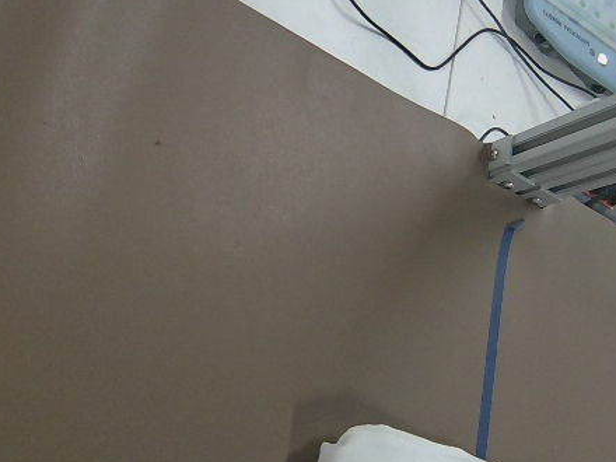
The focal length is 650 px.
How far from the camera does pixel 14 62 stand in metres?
0.336

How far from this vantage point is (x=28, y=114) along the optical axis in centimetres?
33.4

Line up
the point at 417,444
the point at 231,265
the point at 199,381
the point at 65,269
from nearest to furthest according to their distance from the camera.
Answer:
the point at 65,269
the point at 199,381
the point at 231,265
the point at 417,444

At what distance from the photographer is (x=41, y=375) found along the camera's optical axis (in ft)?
1.021

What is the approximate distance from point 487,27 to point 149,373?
56.4 cm

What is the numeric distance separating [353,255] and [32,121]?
0.208 metres

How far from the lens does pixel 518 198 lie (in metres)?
0.524

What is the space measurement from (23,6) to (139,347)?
191mm

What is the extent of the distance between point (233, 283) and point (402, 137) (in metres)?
0.176

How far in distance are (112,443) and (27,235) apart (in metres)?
0.111

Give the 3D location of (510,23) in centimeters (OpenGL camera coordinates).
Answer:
(23.1, 23.8, -74.8)

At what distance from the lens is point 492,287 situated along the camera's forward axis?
490 mm

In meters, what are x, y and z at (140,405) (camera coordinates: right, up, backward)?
(-0.086, -0.090, -0.334)

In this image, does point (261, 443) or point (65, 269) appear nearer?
point (65, 269)

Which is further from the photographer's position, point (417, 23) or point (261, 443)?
point (417, 23)

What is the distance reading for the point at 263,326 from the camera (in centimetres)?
38.1

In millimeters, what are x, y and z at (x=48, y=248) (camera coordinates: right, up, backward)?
(-130, -9, -326)

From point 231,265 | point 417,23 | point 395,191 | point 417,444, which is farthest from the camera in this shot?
point 417,23

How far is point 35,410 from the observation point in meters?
0.307

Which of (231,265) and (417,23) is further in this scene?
(417,23)

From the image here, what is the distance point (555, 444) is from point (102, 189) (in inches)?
14.85

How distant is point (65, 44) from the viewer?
352mm

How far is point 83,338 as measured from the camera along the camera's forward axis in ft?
1.069
